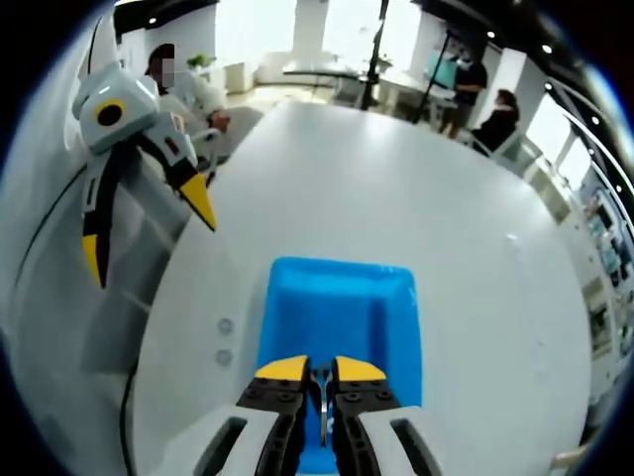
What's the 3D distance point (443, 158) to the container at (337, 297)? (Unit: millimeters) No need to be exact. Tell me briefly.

Best guess: 480 millimeters.

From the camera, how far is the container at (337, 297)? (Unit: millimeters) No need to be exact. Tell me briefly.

Roughly 207 millimeters from the viewpoint.

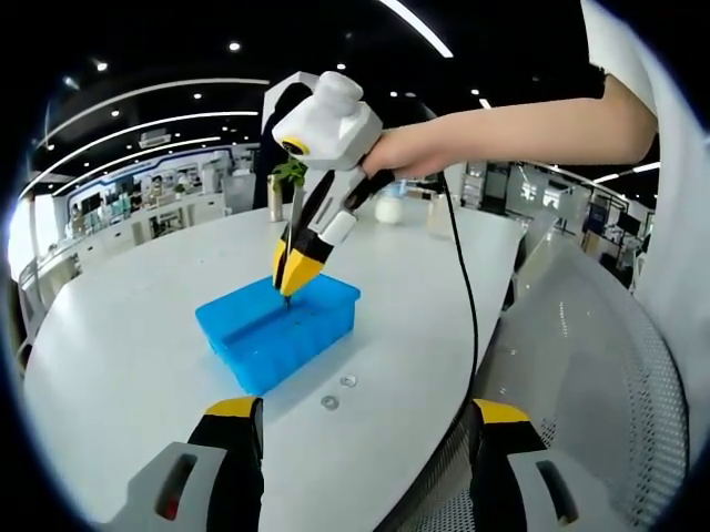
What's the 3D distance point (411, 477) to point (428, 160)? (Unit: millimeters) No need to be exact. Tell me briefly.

Best guess: 276 millimeters.

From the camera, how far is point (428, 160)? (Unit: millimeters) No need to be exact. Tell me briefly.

Roughly 191 millimeters from the viewpoint.

